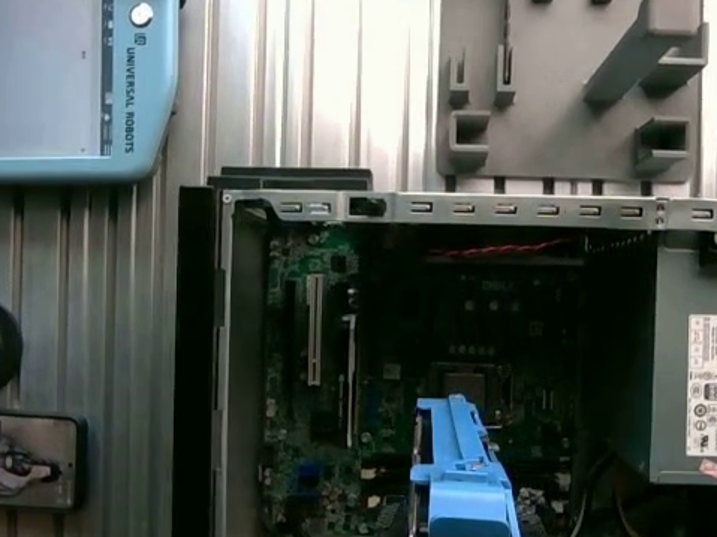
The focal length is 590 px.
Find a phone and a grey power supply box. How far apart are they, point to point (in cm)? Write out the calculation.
Phone: at (3, 455), depth ≈ 47.3 cm
Grey power supply box: at (705, 367), depth ≈ 32.2 cm
Offset in the image plane ≈ 50.1 cm
Depth offset = 47.3 - 32.2 = 15.1 cm
Distance = sqrt(offset in the image plane^2 + depth offset^2) = sqrt(50.1^2 + 15.1^2) = 52.3 cm
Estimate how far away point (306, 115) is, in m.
0.481
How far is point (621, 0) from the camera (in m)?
0.469
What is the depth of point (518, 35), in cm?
47.1
